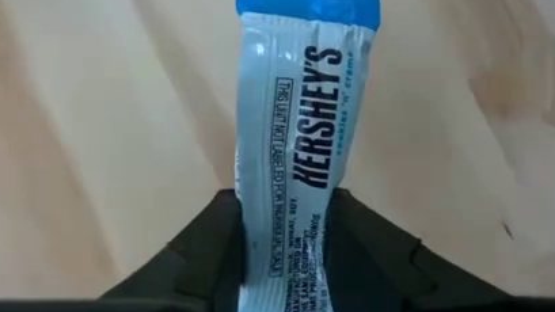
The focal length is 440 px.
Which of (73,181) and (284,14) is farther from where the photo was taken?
(73,181)

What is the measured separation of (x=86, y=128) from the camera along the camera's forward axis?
14.3cm

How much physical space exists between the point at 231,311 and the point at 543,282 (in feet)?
0.38

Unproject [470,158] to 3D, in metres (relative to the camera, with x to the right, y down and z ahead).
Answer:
(0.063, 0.000, 0.150)

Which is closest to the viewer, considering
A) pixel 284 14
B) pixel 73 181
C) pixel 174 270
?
pixel 174 270

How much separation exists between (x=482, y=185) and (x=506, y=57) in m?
0.04

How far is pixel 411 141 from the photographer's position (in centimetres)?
14.9

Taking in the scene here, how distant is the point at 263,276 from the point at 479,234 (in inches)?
3.34

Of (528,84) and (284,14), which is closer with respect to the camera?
(284,14)

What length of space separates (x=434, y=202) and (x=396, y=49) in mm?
52

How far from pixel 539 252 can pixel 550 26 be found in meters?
0.07

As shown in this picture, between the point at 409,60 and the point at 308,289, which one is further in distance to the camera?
the point at 409,60

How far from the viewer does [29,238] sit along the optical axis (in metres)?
0.14

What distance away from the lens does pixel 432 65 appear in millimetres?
149

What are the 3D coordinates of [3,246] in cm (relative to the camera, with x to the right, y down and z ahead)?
(-9.2, 3.0, 14.1)

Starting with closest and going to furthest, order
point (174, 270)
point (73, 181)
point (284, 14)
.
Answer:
point (174, 270) < point (284, 14) < point (73, 181)

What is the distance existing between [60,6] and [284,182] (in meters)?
0.10

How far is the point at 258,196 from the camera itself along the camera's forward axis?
97mm

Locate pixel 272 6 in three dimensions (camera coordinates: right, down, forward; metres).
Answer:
(-0.001, -0.031, 0.091)

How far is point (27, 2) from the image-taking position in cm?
14.2

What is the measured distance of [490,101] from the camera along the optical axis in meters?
0.15

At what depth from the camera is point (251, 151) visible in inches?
3.77

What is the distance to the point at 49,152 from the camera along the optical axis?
0.14 m
